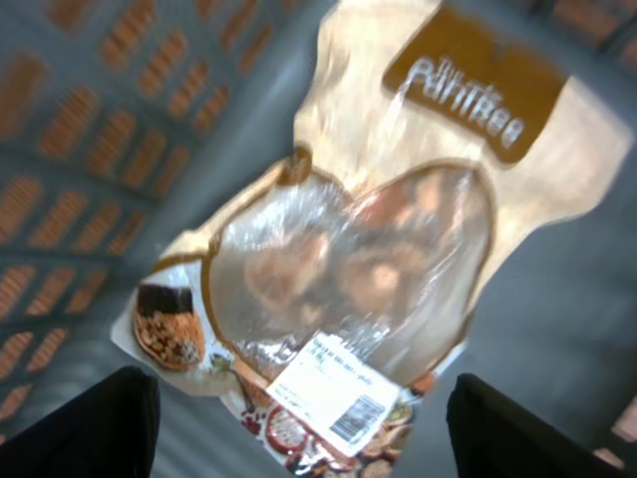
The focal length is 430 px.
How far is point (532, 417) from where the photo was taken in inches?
2.89

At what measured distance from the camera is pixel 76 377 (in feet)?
0.750

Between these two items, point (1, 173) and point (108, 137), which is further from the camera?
point (108, 137)

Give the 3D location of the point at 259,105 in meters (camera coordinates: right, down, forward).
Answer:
(-0.031, -0.070, 0.224)

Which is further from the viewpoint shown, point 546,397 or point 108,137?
point 546,397

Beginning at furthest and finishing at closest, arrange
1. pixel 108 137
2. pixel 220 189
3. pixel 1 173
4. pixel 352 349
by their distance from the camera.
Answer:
pixel 220 189 > pixel 352 349 > pixel 108 137 > pixel 1 173

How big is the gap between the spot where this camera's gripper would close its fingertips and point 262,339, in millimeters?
99

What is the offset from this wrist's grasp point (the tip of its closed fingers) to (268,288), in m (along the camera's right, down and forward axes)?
(-0.018, -0.011, 0.100)

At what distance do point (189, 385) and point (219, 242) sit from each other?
2.64 inches

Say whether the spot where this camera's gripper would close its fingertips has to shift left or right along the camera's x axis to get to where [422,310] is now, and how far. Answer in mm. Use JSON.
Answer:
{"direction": "right", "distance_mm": 52}

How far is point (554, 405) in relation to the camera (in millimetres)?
211

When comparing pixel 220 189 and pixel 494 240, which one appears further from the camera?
pixel 220 189

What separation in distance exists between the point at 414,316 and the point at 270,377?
0.071 metres

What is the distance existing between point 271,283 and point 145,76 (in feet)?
0.326

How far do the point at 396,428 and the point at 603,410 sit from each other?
95mm

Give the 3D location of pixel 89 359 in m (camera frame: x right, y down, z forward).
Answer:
(-0.125, 0.065, 0.228)

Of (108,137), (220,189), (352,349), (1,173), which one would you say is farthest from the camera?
(220,189)

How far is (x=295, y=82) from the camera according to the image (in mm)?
225

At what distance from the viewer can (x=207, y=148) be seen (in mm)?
218

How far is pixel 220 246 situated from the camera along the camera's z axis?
200 millimetres

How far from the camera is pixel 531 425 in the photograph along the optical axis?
0.070m

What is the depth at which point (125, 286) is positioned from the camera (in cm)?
22.3

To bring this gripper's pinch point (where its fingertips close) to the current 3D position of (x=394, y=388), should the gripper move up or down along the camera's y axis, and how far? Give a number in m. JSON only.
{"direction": "down", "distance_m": 0.032}

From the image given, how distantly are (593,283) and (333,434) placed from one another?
0.143 m

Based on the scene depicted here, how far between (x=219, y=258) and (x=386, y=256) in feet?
0.251

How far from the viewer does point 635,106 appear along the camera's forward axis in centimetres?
20.8

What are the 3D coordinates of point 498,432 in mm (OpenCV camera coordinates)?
(31, 34, 76)
